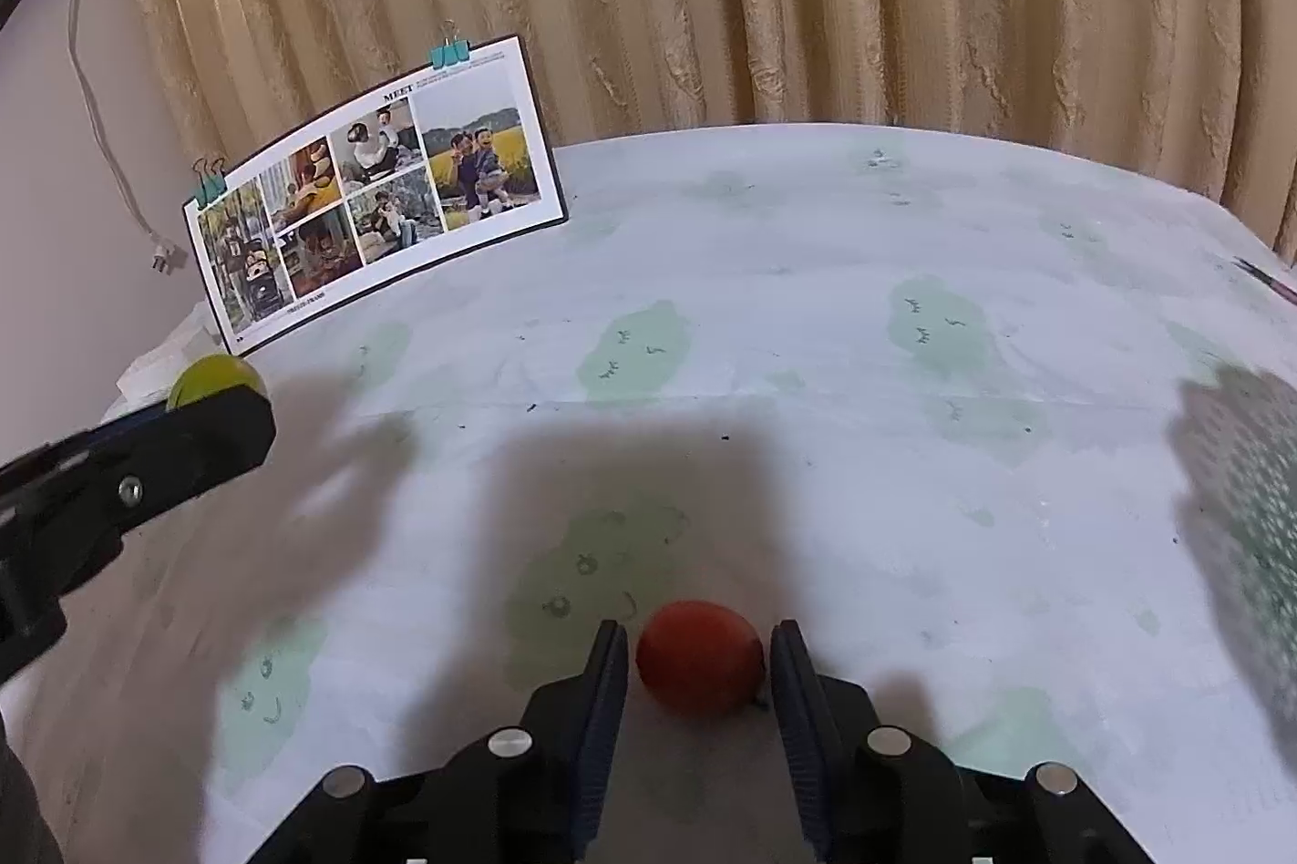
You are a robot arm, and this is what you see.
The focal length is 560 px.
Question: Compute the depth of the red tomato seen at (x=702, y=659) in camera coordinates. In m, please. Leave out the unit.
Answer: 0.106

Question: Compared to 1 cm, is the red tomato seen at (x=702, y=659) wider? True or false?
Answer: True.

